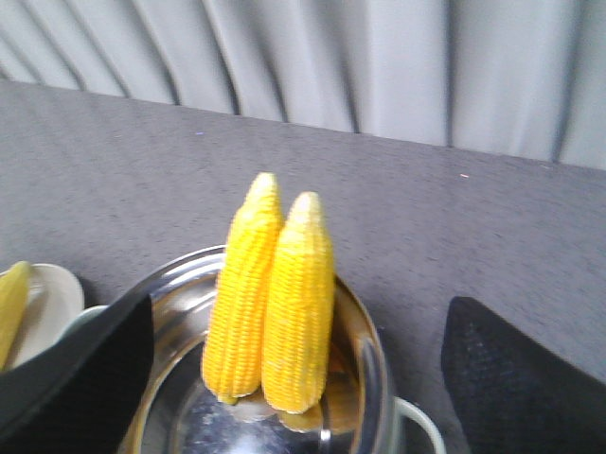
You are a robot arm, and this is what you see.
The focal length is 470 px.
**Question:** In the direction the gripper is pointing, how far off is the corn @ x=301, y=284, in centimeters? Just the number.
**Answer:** 16.8

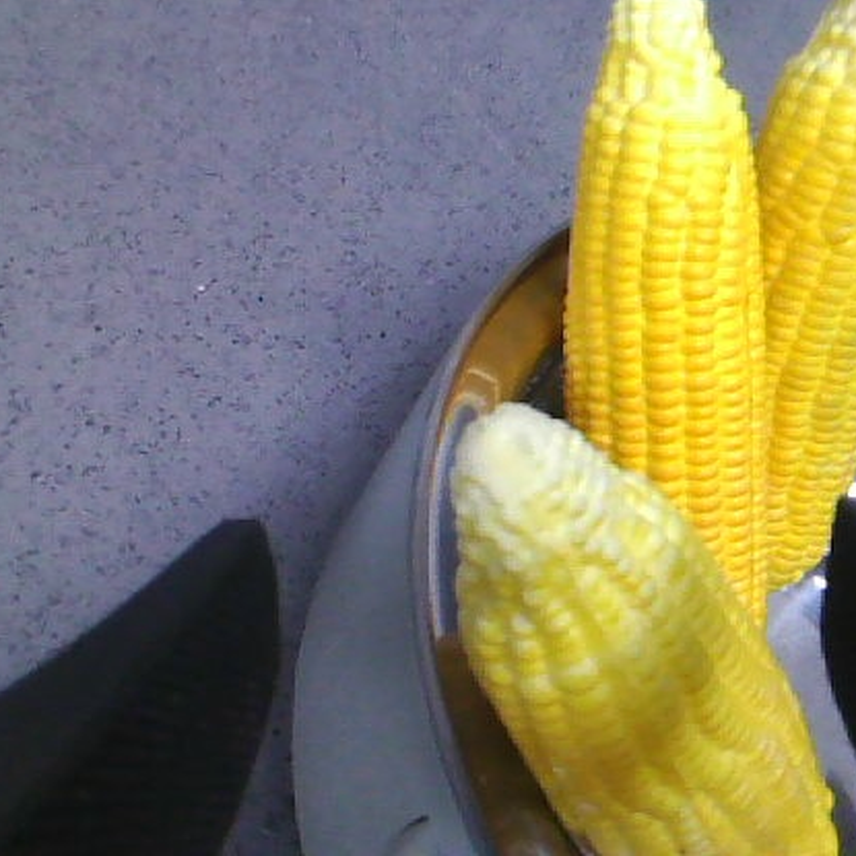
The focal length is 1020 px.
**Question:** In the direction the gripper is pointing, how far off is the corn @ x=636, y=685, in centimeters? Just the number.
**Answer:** 1.7

